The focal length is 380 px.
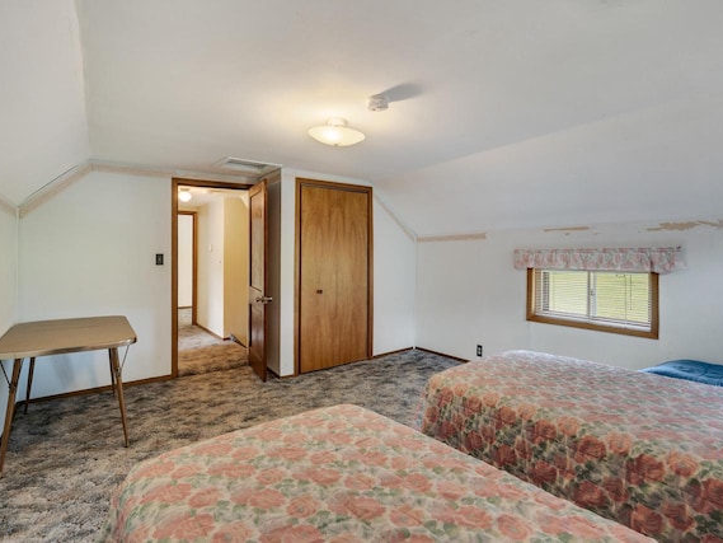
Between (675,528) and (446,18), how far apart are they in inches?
74.4

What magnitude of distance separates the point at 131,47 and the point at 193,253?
207 inches

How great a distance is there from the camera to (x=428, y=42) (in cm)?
155

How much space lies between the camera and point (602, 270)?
3.36 meters

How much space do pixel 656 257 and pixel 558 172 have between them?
102cm

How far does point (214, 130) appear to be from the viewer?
2.58 m

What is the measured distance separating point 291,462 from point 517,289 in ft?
11.2

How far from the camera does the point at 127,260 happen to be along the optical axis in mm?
3498

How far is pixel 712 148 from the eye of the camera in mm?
2338

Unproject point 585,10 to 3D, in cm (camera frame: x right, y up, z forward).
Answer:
(78, 91, 135)

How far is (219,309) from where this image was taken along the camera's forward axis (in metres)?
5.69

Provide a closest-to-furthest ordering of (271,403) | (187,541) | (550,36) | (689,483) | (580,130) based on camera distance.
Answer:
(187,541)
(689,483)
(550,36)
(580,130)
(271,403)

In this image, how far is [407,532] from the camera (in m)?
0.88

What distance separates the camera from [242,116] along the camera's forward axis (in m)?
2.34

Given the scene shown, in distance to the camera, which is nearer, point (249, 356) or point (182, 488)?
point (182, 488)

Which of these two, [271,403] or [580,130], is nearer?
[580,130]

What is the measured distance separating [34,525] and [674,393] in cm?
302

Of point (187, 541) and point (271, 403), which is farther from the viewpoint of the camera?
point (271, 403)

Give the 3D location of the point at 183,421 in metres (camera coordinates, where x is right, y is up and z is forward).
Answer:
(-1.33, -1.12, 2.82)

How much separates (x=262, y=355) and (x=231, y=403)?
619 mm

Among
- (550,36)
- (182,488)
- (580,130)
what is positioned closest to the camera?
(182,488)

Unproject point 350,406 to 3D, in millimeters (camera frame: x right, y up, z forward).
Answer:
(-52, -584, 1653)

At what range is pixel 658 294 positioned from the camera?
3.12m
